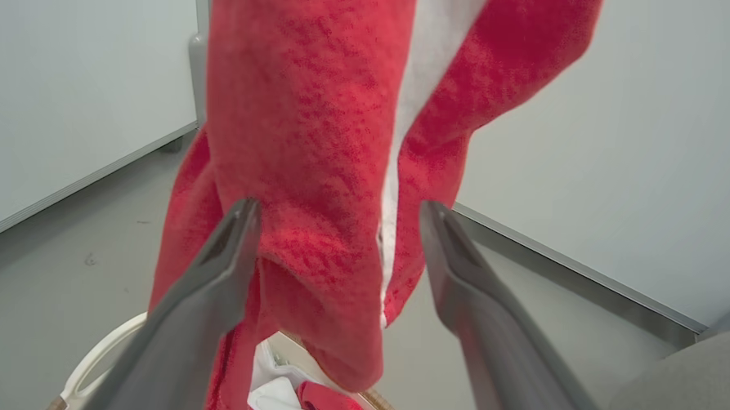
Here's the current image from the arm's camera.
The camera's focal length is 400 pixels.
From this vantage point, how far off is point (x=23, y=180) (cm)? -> 49.1 centimetres
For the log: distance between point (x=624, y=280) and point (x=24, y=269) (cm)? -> 91.0 centimetres
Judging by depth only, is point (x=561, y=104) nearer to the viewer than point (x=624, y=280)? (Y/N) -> Y
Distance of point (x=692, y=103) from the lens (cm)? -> 49.7 centimetres
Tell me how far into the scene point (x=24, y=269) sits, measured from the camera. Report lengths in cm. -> 54.3 centimetres
